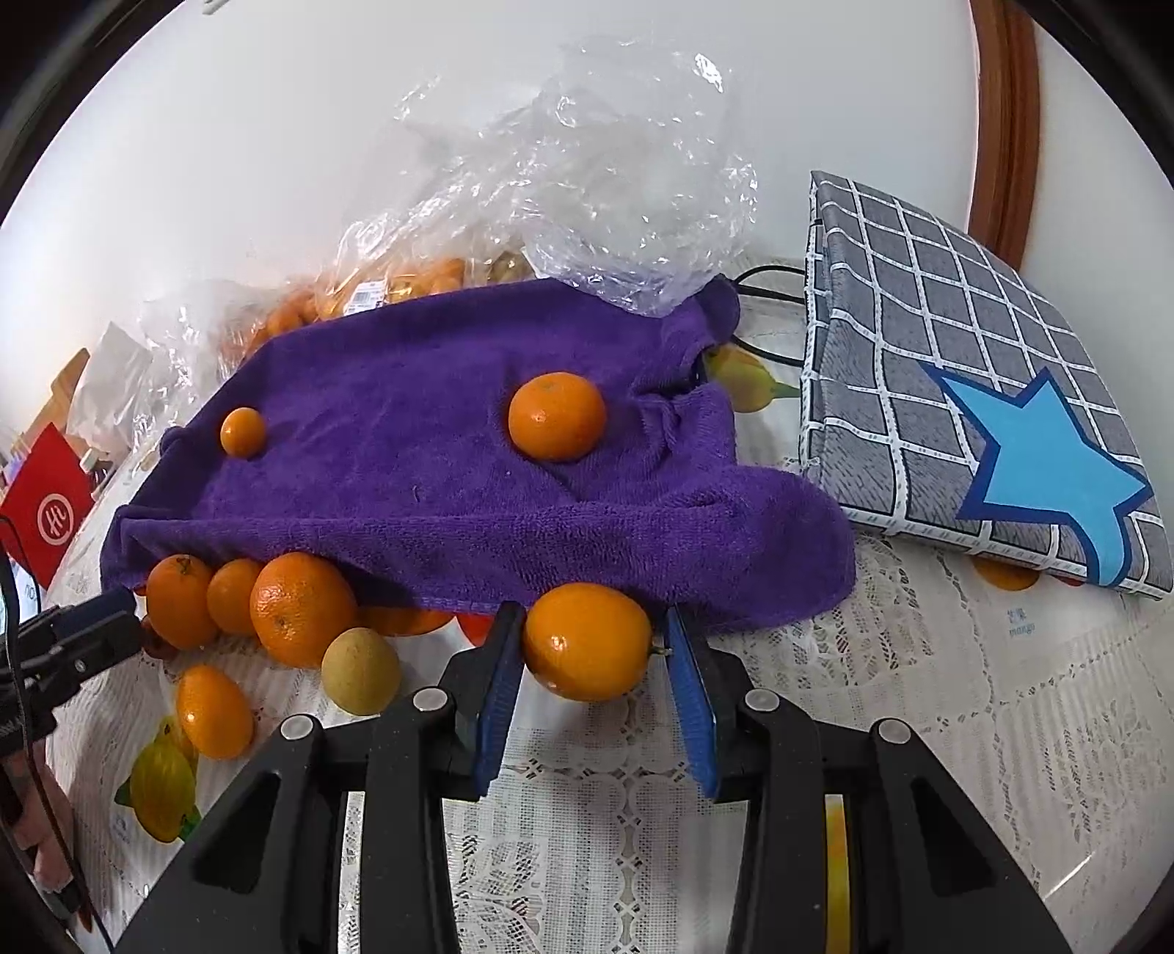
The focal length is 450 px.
1. Please identify which of the yellow fruit near <360, 667> and the grey checked cushion near <886, 445> is nearest the camera.
It looks like the yellow fruit is nearer.
2. Please identify which of the orange near <585, 637> and the purple towel near <389, 468> is nearest the camera.
It looks like the orange is nearer.
3. Is the orange near <585, 637> small enough across to fit a 4.1 centimeters opening? Reply YES or NO.
YES
